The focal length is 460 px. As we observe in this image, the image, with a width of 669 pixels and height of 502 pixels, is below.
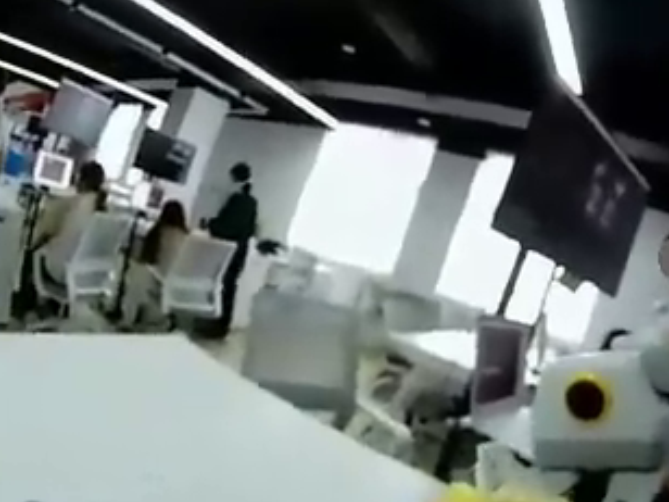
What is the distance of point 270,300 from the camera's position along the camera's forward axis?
165.9 cm

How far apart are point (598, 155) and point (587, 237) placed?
0.206m

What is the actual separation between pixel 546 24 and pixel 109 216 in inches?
103.60

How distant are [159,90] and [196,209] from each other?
6.501 feet

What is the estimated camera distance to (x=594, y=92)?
3.037 m

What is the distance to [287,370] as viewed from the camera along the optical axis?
1596 millimetres

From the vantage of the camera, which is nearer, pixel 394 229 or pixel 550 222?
pixel 550 222

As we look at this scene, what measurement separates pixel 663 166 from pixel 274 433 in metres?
3.877

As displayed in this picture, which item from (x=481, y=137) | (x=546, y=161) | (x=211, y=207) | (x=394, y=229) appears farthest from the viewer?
(x=211, y=207)

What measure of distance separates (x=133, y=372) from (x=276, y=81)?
4430mm

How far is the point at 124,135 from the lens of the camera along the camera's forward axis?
6550 millimetres

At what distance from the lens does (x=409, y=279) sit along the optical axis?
521.1cm

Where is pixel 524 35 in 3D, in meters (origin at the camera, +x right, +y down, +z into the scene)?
(1.252, -1.606, 2.892)

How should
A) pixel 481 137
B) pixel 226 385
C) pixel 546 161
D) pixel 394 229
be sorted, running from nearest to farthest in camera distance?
pixel 546 161, pixel 226 385, pixel 481 137, pixel 394 229

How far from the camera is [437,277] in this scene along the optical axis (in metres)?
5.071

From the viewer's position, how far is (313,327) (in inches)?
66.36

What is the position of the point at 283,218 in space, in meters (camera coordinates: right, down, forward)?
(-0.686, -0.424, 6.066)

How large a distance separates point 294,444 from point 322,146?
5512 mm

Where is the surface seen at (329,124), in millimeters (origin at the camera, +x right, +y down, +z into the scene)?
(-138, -1626, 5908)

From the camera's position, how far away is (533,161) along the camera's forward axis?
0.822 meters

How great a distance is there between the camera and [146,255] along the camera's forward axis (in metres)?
3.274

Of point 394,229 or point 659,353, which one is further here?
point 394,229

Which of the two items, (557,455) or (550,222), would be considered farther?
(550,222)
